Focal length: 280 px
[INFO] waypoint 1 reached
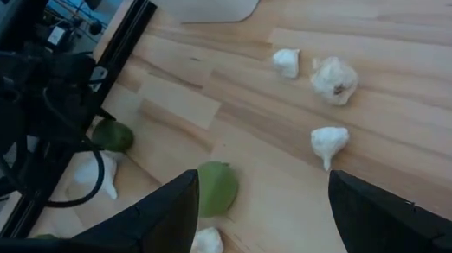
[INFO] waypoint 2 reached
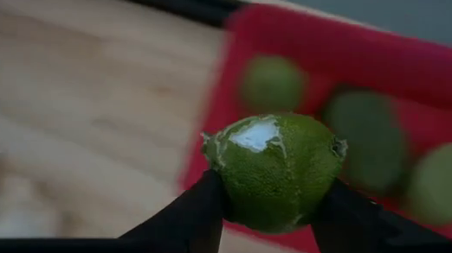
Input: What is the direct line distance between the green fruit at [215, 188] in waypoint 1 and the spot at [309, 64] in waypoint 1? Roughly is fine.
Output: Roughly 17 centimetres.
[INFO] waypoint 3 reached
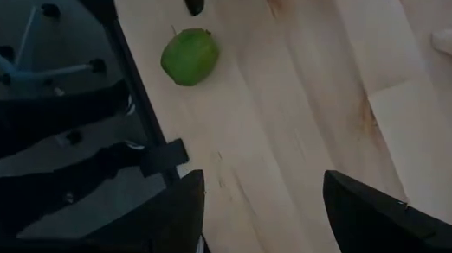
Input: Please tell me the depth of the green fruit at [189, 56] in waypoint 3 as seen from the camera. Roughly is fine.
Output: The camera is 24 centimetres from the green fruit at [189, 56] in waypoint 3.
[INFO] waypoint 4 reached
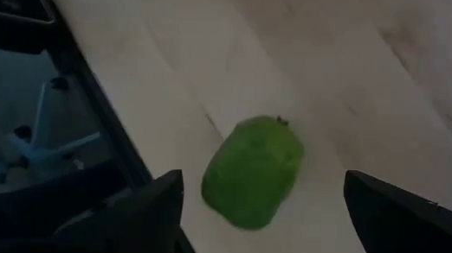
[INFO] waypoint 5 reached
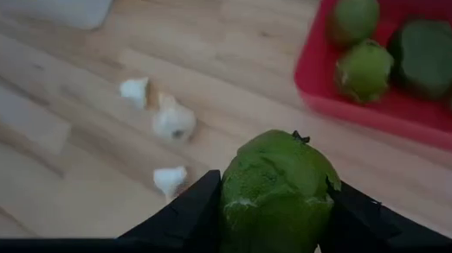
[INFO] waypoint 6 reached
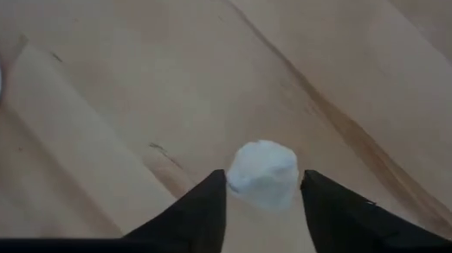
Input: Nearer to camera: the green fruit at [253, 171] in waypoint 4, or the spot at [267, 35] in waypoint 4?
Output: It's the green fruit at [253, 171] in waypoint 4.
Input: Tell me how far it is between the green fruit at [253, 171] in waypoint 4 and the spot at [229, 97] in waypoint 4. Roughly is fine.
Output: Looks like 5 centimetres.
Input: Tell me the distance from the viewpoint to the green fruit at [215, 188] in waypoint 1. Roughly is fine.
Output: It's roughly 29 centimetres from the lens.
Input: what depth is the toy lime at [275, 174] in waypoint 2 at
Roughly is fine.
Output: Estimated at 8 centimetres.
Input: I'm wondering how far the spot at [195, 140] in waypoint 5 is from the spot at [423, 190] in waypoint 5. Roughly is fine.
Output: Around 22 centimetres.
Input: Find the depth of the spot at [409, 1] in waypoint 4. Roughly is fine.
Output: The depth is 12 centimetres.
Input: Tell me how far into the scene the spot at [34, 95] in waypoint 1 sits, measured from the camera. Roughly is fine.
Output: Maybe 34 centimetres.
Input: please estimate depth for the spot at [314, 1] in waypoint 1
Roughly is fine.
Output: Looks like 34 centimetres.
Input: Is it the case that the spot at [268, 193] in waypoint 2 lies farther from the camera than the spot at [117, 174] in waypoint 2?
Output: No
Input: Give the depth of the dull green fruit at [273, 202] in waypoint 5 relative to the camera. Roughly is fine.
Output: 8 centimetres or so.
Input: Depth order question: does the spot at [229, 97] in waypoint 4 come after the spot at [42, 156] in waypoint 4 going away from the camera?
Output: No
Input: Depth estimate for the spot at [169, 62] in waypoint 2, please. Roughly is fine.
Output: 24 centimetres.
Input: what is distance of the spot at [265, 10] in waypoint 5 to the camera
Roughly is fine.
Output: Depth: 32 centimetres.
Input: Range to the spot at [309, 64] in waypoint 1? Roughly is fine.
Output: I'd estimate 31 centimetres.
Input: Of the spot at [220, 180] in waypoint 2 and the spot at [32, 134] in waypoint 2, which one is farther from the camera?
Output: The spot at [32, 134] in waypoint 2 lies farther out.
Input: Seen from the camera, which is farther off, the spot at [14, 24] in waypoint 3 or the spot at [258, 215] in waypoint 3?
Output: My answer is the spot at [14, 24] in waypoint 3.
